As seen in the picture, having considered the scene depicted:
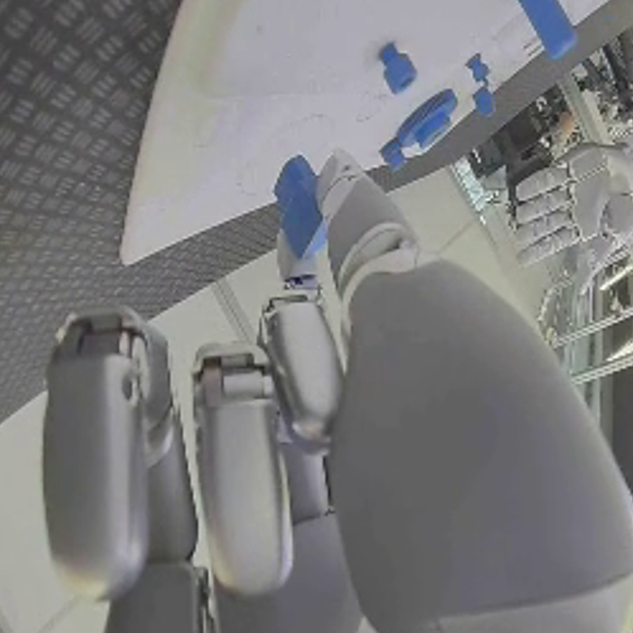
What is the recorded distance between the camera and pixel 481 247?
4.566 ft

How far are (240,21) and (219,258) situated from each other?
24.8 cm

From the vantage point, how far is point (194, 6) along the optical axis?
79 millimetres

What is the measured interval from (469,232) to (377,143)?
4.324 feet

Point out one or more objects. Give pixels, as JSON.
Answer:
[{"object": "peg", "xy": [298, 199]}]

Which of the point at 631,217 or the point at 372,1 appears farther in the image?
the point at 631,217

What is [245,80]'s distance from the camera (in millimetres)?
99

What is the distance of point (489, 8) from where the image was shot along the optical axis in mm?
133

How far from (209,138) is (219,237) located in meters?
0.137

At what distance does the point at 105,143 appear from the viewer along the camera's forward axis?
107 millimetres

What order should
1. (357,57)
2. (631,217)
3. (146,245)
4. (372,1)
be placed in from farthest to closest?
1. (631,217)
2. (146,245)
3. (357,57)
4. (372,1)

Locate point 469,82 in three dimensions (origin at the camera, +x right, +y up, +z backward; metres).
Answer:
(0.135, 0.176, -0.268)

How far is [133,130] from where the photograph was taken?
0.111m

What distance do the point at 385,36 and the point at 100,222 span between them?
5.46 inches

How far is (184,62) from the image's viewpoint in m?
0.091

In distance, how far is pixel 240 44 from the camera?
0.084m

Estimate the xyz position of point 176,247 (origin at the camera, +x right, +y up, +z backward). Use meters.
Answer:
(-0.096, 0.036, -0.227)

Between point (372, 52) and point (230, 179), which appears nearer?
point (372, 52)
